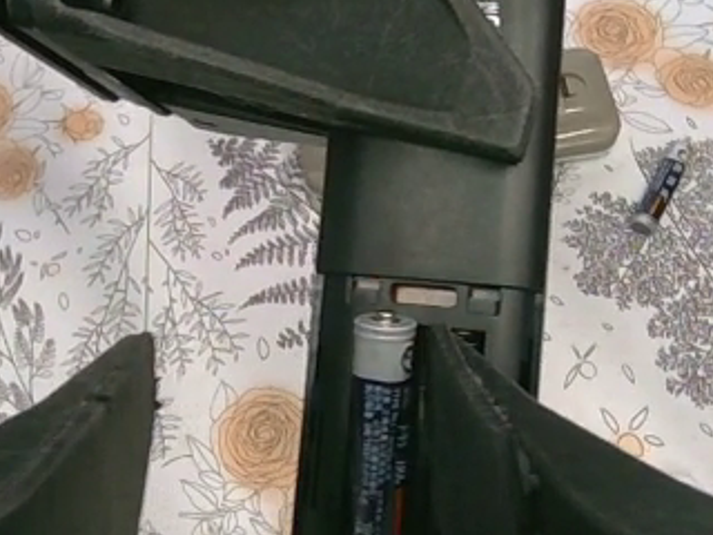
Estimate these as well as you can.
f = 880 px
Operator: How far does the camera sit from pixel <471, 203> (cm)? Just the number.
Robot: 14.4
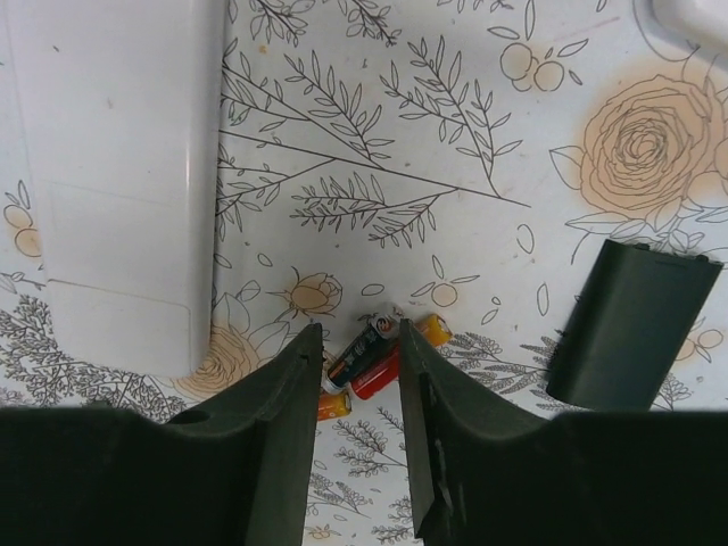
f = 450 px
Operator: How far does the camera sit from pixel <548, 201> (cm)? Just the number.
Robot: 14.2
